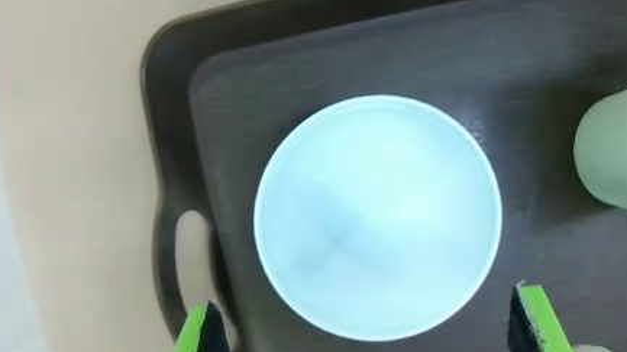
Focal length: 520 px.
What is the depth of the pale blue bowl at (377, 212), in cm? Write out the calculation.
Real size ≈ 12.2 cm
Opposite edges: (377, 96), (377, 341)
Apparent size = 341 − 96 = 245 px
Distance from the camera = focal length × real size ÷ apparent size = 520 × 12.2 ÷ 245 = 25.9 cm
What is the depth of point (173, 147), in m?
0.276
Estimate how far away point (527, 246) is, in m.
0.297
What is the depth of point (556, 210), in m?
0.301
